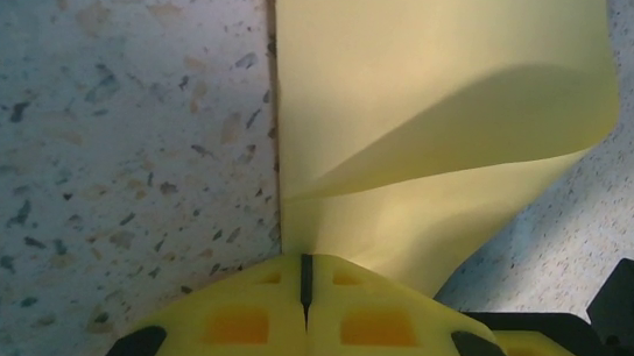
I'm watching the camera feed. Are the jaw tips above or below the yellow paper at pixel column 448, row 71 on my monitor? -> Below.
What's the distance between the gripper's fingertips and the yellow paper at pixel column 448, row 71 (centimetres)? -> 5.3 cm.
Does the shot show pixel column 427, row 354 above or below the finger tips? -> Below.
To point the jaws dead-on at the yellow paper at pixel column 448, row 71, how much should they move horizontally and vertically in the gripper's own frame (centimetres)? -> Right 3.0 cm / up 3.6 cm.
